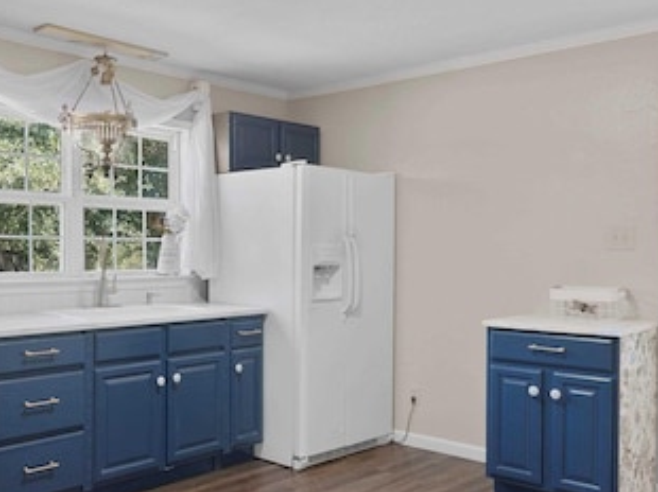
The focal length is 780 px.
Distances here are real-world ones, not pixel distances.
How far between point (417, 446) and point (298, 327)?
1174 millimetres

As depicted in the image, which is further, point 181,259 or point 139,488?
point 181,259

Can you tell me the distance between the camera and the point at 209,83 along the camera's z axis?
195 inches

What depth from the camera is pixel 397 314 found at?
5048 mm

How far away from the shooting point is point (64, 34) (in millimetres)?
3880

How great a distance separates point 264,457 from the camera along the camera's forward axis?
453cm

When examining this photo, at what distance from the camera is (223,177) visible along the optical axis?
4.80 metres

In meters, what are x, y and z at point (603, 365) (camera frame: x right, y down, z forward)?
(1.21, 0.54, 3.68)

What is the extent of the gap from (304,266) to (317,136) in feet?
4.60

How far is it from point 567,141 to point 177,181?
2267 millimetres

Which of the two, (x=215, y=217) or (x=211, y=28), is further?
(x=215, y=217)

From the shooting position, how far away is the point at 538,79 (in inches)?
178

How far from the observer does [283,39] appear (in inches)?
167

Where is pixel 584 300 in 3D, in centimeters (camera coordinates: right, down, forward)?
(127, 28, 416)

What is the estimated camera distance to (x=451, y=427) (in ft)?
15.7

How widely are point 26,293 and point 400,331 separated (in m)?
2.32

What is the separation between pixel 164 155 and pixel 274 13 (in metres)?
1.41

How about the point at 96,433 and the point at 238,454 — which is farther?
the point at 238,454

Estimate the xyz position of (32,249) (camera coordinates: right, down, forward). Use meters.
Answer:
(-1.60, 0.02, 4.04)

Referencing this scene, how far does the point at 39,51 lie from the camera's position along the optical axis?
158 inches

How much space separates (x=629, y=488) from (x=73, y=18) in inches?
135
